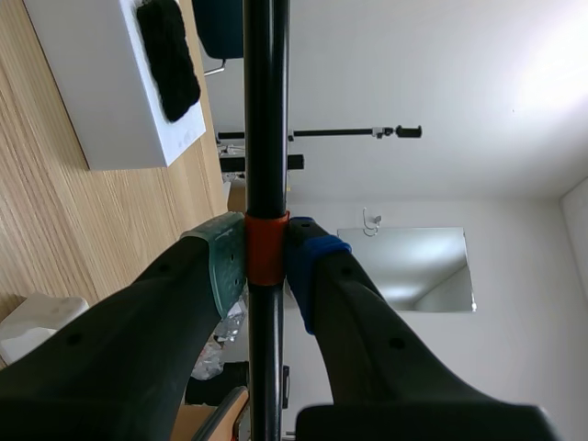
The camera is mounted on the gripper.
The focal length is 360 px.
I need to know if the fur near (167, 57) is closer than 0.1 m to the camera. No
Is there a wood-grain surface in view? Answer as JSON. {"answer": "yes"}
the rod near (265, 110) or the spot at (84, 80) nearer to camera The rod near (265, 110)
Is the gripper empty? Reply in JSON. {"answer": "no"}
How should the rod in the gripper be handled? Keep a firm grip on its red band and move it slowly so its ends don't hit anything.
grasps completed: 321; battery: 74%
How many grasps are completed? 321 grasps have been completed.
